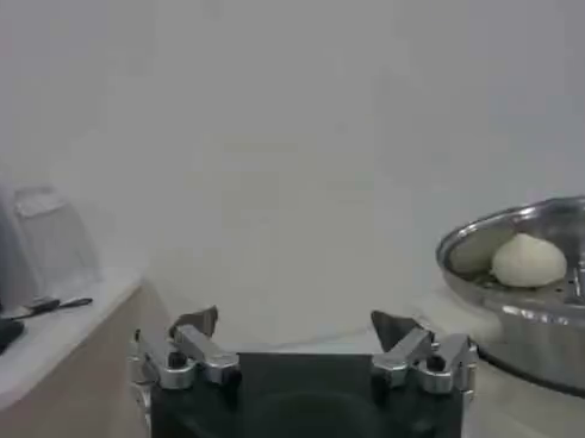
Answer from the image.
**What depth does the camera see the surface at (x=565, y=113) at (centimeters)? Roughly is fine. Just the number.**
65

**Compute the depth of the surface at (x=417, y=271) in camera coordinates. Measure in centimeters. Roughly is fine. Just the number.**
73

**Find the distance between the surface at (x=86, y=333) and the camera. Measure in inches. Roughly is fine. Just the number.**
21

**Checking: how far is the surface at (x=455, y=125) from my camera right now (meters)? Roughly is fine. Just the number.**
0.67

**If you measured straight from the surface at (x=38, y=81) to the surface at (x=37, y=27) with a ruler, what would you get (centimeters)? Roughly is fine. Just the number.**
9

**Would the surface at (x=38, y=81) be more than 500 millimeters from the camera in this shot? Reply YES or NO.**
YES

